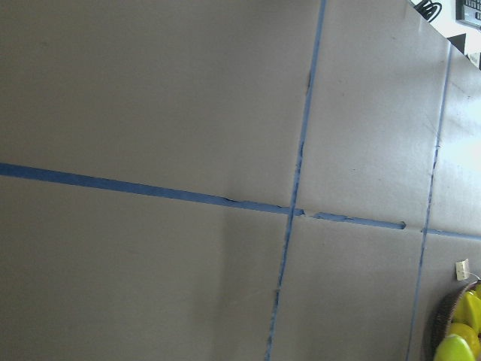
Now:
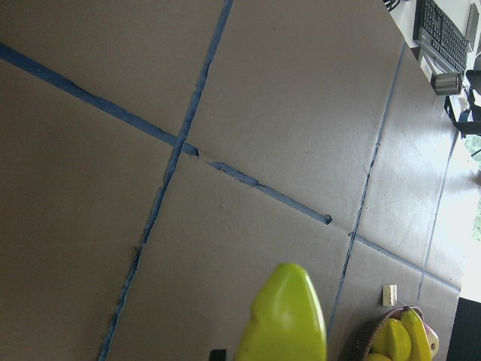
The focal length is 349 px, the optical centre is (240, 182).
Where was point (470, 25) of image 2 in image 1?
out of view
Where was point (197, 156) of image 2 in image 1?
[303, 214]
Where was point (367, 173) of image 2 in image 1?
[431, 174]
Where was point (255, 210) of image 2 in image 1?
[347, 238]
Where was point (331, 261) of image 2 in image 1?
[409, 257]
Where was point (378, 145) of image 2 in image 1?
[437, 147]
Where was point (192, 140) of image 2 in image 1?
[298, 205]
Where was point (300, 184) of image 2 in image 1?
[377, 206]
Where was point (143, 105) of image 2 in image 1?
[266, 194]
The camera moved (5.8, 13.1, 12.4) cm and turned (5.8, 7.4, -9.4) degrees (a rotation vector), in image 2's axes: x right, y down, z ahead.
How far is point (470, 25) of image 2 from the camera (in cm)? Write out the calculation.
Match in image 1: out of view, so can't triangulate
Estimated depth ≈ 130.0 cm
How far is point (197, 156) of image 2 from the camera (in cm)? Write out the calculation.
Match in image 1: (303, 214)
Lens distortion: small
Corrected for the turn = (303, 214) rotated by (-5.8, -7.4, 9.4) degrees = (249, 256)
Disparity in y = 256 - 156 = 100 px
Pixels from centre = 256 - 182 = 74 px
Depth = (focal length · move down - pixels from centre · move ahead) / disparity = (349 · 13.1 - 74 · 12.4) / 100 = (4571.9 - 917.6) / 100 = 3654.3 / 100 = 36.5 cm
